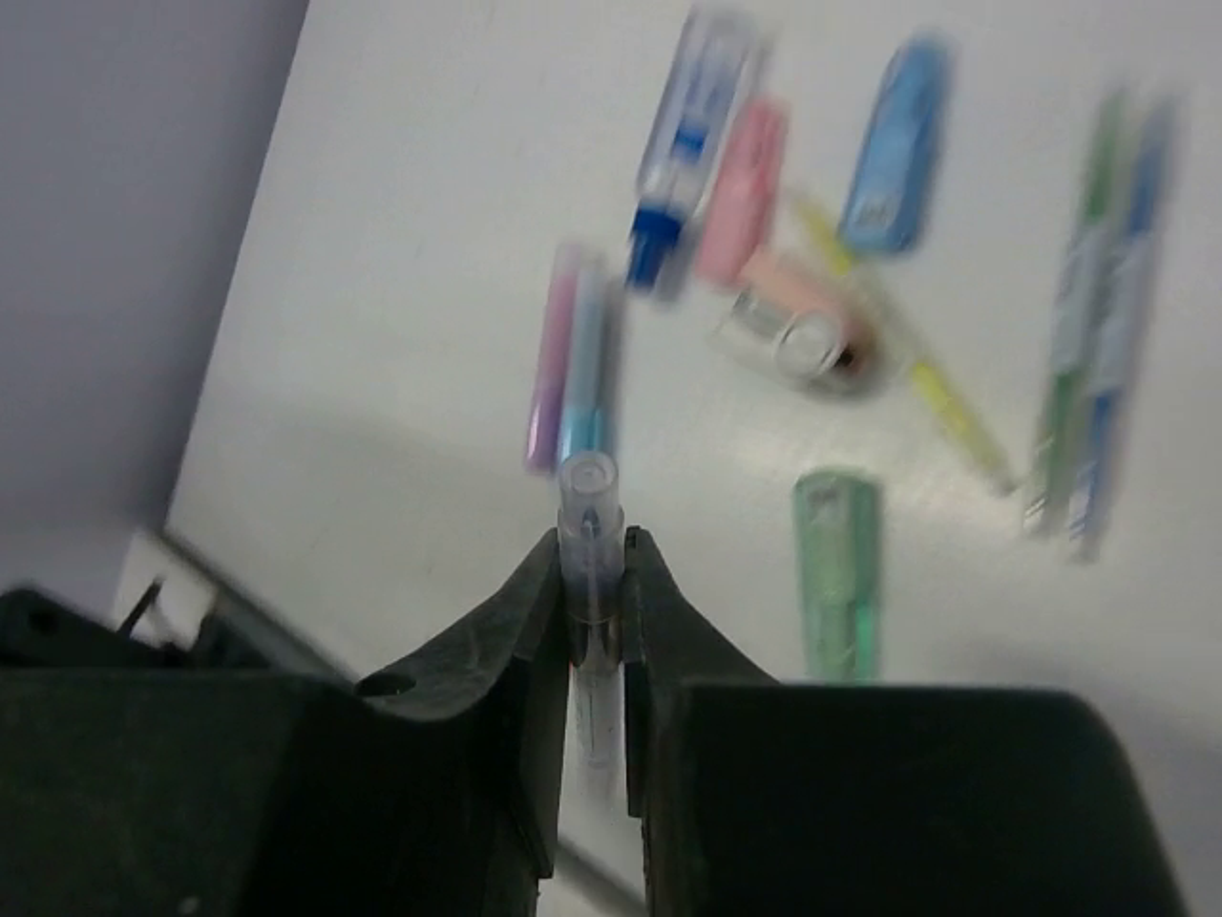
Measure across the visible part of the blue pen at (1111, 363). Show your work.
Physical size ≈ 14.2 cm
Edges: (1073, 549), (1165, 102)
Size in pixels = sqrt((1165 - 1073)^2 + (549 - 102)^2) = 456 px
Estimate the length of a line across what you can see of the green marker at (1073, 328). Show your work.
Physical size ≈ 14.5 cm
Edges: (1040, 533), (1112, 91)
Size in pixels = sqrt((1112 - 1040)^2 + (533 - 91)^2) = 448 px
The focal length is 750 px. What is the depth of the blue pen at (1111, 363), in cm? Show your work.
Depth = focal length * physical size / size in pixels = 750 * 14.2 / 456 = 23.4 cm
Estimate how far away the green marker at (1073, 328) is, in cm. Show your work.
Depth = focal length * physical size / size in pixels = 750 * 14.5 / 448 = 24.3 cm
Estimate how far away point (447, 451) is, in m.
0.431
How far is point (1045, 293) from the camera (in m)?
0.244
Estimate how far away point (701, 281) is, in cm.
33.5
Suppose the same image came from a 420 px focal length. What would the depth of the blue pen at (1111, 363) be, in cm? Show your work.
Depth = focal length * physical size / size in pixels = 420 * 14.2 / 456 = 13.1 cm
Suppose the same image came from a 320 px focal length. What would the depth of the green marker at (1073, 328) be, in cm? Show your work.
Depth = focal length * physical size / size in pixels = 320 * 14.5 / 448 = 10.4 cm
